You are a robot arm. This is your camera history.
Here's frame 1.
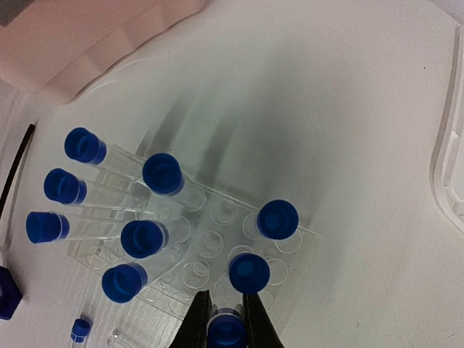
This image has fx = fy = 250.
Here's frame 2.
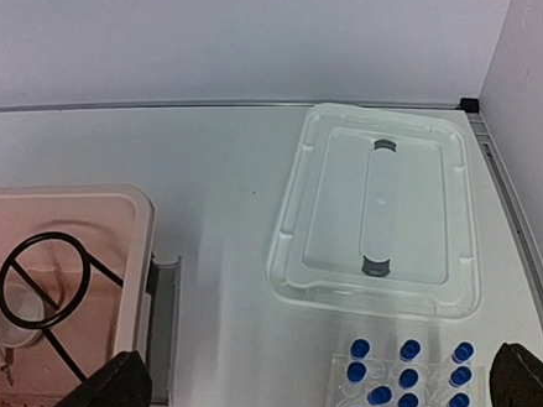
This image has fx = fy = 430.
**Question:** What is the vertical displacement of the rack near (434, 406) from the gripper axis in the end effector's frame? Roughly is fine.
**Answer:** 245 millimeters down.

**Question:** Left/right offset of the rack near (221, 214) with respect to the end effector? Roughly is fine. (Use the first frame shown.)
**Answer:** 2 millimeters to the left.

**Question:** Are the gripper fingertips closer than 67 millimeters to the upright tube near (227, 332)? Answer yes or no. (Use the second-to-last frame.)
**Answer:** Yes.

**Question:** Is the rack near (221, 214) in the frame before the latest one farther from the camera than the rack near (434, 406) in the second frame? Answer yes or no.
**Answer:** No.

